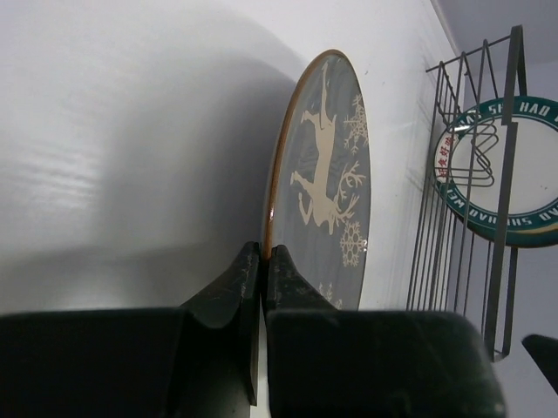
I want the one farther from the camera, the spot at pixel (312,353) or the spot at pixel (250,292).
Options: the spot at pixel (312,353) | the spot at pixel (250,292)
-> the spot at pixel (250,292)
Measure the straight-line distance from the spot at pixel (118,89) to the spot at pixel (353,27).
Options: 0.245 m | 0.353 m
-> 0.245 m
What's the distance to the spot at pixel (274,242) from the camera position?
Options: 0.092 m | 0.221 m | 0.142 m | 0.344 m
-> 0.142 m
Tell me the distance between the spot at pixel (185,106) and the spot at pixel (312,353).
Options: 0.259 m | 0.165 m
-> 0.165 m
The spot at pixel (353,27) and the spot at pixel (428,68): which one is nearer to the camera?
Options: the spot at pixel (353,27) | the spot at pixel (428,68)
-> the spot at pixel (353,27)
Of the spot at pixel (185,106) and the spot at pixel (118,89), which has the smaller depth?
Options: the spot at pixel (118,89) | the spot at pixel (185,106)
-> the spot at pixel (118,89)
